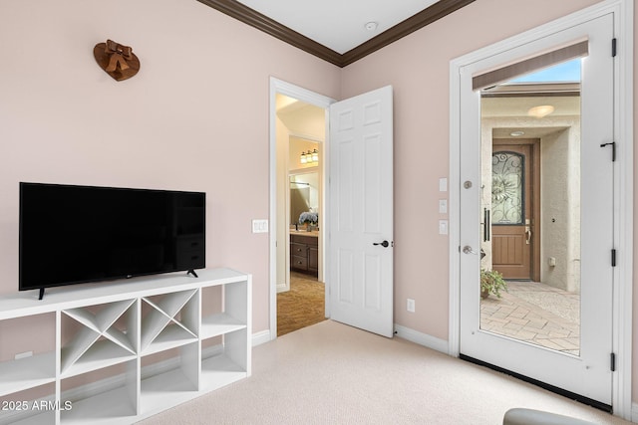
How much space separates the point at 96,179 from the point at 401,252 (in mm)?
2526

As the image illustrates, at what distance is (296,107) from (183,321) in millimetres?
3794

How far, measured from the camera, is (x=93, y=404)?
190 cm

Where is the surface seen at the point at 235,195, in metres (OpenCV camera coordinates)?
(-0.72, -0.15, 2.74)

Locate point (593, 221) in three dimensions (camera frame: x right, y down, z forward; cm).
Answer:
(170, 6, 196)

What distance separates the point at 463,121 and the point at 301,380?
7.72ft

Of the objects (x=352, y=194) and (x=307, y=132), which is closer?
(x=352, y=194)

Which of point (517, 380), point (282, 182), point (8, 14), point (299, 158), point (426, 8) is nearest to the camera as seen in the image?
point (8, 14)

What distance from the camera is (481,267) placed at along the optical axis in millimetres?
2494

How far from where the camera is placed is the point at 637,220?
1.82 metres

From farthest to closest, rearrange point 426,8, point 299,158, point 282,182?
point 299,158
point 282,182
point 426,8

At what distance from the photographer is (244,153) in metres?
2.80

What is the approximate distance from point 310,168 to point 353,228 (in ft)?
9.78

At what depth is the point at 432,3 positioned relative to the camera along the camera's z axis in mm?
2684

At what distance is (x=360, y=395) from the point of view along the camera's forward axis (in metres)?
2.08

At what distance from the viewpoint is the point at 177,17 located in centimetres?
241

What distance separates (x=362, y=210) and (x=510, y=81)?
163 centimetres

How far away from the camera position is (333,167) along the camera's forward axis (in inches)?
138

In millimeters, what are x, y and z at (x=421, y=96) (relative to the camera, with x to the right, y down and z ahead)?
(930, -1061, 2883)

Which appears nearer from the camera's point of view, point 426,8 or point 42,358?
point 42,358

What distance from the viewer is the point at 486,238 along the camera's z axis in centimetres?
248

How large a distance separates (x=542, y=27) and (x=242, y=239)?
8.95ft
